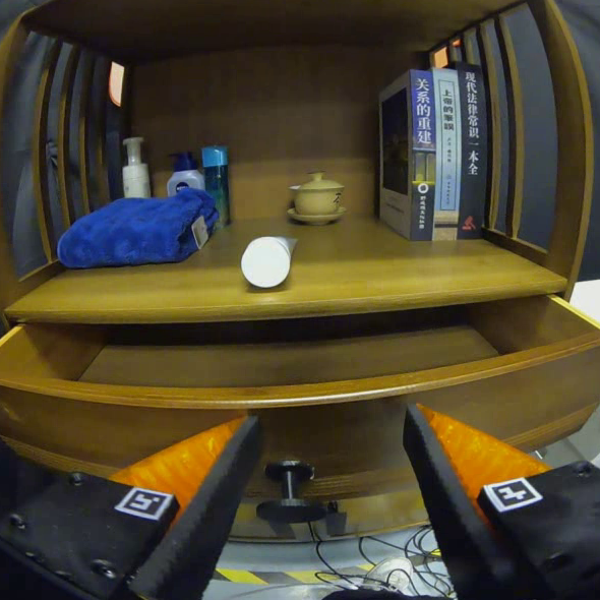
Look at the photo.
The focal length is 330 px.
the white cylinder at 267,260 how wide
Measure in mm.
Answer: About 39 millimeters
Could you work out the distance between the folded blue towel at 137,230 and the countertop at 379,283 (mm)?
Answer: About 261 millimeters
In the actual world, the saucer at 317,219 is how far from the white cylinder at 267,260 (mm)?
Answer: About 262 millimeters
